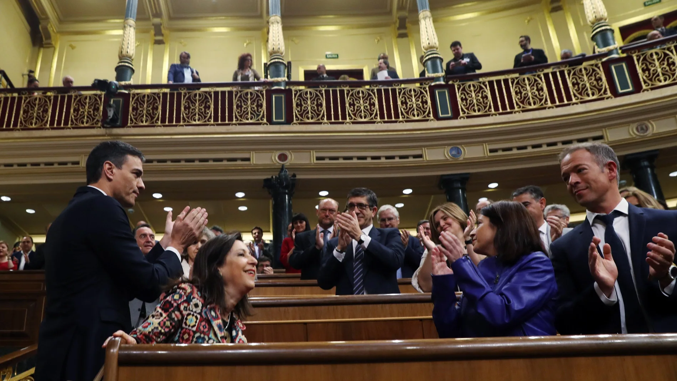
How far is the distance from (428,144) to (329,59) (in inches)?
157

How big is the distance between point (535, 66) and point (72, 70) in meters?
8.36

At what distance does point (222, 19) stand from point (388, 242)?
8.77 meters

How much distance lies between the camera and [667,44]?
649 centimetres

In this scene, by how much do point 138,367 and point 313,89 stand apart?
623cm

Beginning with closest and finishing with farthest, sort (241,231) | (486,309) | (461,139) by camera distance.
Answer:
1. (486,309)
2. (461,139)
3. (241,231)

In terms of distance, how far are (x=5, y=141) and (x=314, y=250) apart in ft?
18.0

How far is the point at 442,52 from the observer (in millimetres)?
9938

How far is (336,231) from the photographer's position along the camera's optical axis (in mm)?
3205

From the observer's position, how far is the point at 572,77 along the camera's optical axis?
676cm

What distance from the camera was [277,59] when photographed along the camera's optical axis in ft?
24.2

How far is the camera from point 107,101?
6914 millimetres

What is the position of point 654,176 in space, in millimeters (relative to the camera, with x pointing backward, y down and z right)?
(-6289, -168, 3923)

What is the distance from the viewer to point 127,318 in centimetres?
170

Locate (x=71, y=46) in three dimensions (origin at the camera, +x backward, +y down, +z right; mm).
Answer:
(-9945, -2837, -5250)

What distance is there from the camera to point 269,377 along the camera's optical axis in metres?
1.21

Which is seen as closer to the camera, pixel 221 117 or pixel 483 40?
pixel 221 117

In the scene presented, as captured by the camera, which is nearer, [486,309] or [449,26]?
[486,309]

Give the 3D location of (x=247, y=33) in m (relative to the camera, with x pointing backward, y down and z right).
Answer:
(-10.27, -3.19, -1.84)

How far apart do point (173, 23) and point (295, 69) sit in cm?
264

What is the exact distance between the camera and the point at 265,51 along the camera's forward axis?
33.2 ft

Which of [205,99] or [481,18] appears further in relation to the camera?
[481,18]

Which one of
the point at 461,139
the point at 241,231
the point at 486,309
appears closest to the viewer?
the point at 486,309
